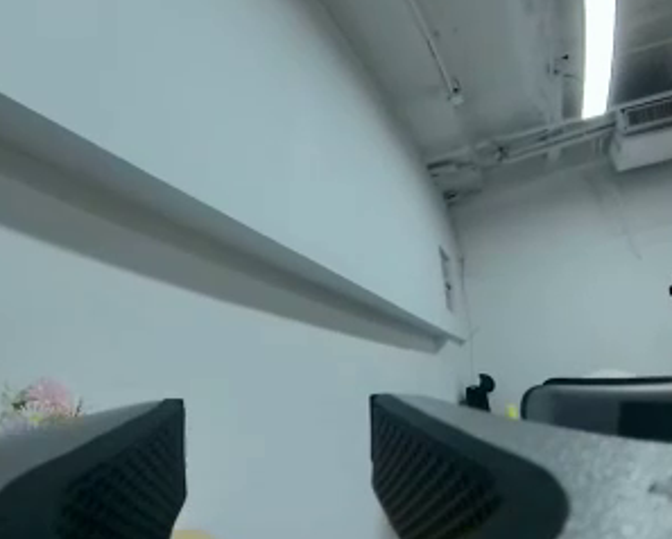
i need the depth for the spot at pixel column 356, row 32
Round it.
Its depth is about 182 centimeters.
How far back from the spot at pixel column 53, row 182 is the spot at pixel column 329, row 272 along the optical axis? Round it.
By about 65 centimeters.
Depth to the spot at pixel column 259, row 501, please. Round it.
Roughly 90 centimeters from the viewpoint.
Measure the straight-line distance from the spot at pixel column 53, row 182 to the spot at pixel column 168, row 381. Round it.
Roughly 50 centimeters.
